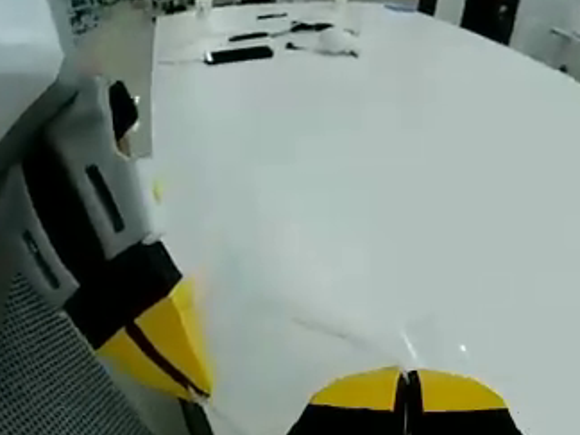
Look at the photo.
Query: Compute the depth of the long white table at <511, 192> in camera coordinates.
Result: Looks like 17.3 in.
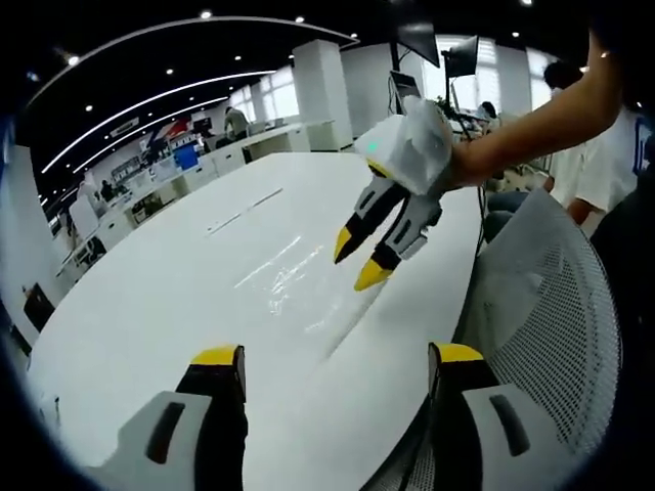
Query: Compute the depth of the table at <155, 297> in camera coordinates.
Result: Looks like 13.5 in.
